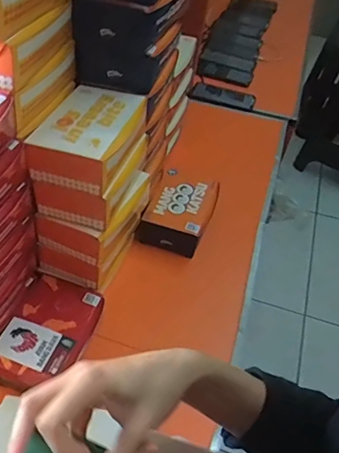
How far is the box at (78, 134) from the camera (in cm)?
66.5
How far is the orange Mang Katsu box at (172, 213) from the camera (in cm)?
93.2
